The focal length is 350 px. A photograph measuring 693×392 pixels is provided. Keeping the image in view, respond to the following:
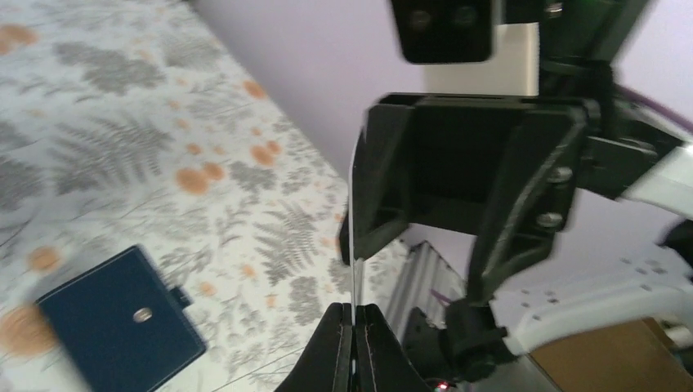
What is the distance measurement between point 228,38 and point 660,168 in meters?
0.760

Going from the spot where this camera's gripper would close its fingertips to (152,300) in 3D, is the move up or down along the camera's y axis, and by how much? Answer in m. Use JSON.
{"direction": "down", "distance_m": 0.049}

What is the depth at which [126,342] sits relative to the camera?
260 mm

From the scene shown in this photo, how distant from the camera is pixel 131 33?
519 mm

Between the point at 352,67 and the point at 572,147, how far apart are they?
608 mm

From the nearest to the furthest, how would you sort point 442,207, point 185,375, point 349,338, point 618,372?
point 349,338
point 442,207
point 185,375
point 618,372

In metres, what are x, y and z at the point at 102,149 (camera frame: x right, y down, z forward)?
(-0.263, -0.049, 0.375)

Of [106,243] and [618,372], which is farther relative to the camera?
[618,372]

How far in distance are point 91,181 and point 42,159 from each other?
0.139ft

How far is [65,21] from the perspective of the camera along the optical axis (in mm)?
444

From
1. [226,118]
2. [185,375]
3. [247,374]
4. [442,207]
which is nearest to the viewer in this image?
[442,207]

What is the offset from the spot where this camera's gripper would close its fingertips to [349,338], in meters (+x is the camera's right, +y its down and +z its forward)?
(-0.002, -0.004, -0.020)

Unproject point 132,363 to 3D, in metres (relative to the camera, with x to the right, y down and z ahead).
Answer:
(-0.158, 0.123, 0.257)

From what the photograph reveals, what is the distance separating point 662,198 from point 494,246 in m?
0.235

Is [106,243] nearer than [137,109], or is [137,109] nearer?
[106,243]

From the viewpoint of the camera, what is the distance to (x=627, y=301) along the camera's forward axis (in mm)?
359

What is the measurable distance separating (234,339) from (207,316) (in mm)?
35

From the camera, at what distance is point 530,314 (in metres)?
0.398

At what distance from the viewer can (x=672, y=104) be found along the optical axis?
1.793 feet

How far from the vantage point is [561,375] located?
0.780 metres

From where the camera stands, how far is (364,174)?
0.142 meters

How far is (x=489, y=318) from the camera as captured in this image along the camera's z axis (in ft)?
1.388

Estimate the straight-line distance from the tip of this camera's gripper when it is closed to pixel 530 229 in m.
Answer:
0.096

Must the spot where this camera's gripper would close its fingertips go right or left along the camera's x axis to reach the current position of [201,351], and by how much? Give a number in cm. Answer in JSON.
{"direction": "left", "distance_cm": 11.7}

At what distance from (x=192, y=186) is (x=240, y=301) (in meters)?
0.153

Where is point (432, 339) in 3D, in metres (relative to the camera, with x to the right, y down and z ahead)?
(0.115, 0.196, 0.479)
